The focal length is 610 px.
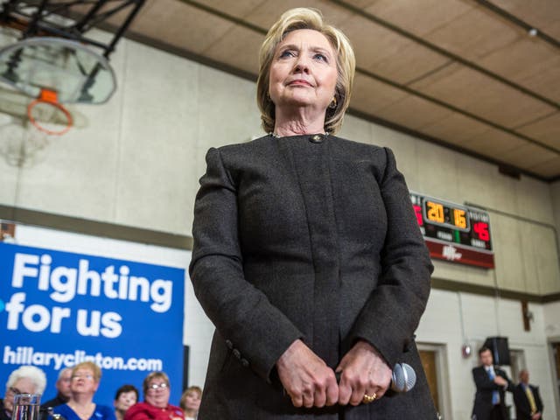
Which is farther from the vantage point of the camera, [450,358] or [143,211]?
[450,358]

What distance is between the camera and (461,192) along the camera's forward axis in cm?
1016

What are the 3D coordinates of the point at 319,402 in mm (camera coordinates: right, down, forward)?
(57, 276, 879)

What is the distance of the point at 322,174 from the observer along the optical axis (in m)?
1.11

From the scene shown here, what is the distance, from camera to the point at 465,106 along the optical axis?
29.6 feet

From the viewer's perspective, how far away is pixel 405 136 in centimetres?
972

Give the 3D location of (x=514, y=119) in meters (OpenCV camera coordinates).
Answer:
(3.60, -1.39, 9.44)

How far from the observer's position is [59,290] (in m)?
5.80

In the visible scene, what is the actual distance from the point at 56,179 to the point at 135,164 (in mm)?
888

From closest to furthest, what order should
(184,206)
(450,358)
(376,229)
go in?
1. (376,229)
2. (184,206)
3. (450,358)

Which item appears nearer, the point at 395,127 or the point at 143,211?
the point at 143,211

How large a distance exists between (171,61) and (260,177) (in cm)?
661

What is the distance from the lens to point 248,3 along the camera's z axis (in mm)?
6594

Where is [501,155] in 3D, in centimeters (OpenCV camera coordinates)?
(390, -96, 1078)

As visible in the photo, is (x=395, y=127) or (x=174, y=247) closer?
(x=174, y=247)

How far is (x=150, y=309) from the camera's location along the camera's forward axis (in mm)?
6320

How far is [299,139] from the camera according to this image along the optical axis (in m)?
1.18

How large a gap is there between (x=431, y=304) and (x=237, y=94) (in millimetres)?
4115

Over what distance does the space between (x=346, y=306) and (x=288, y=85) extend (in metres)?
0.49

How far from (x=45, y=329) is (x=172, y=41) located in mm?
3636

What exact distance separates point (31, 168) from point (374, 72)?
445cm

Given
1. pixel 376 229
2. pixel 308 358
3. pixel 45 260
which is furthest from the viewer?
pixel 45 260

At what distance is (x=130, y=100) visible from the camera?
684 centimetres
